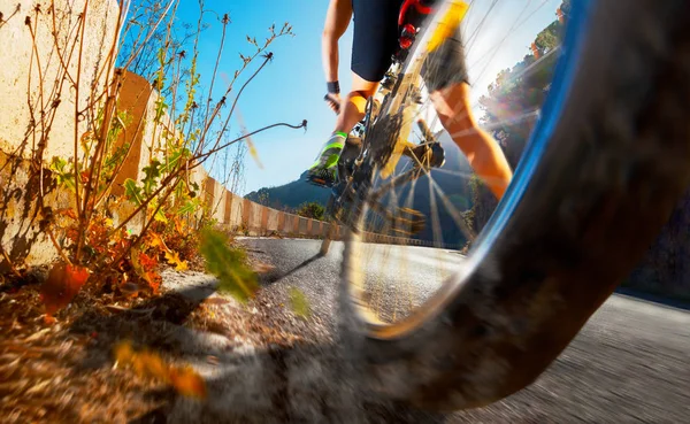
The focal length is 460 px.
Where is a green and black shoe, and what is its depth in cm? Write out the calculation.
Location: (328, 161)
Endpoints: (316, 184), (340, 132)
Size in the image = √((340 - 316)² + (184 - 132)²) = 57 px
True size ≈ 17.0 cm
Depth = focal length · true size / size in the image = 460 · 17.0 / 57 = 137.2 cm
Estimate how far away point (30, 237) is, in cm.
79.1
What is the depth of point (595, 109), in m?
0.396
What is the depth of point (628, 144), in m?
0.391
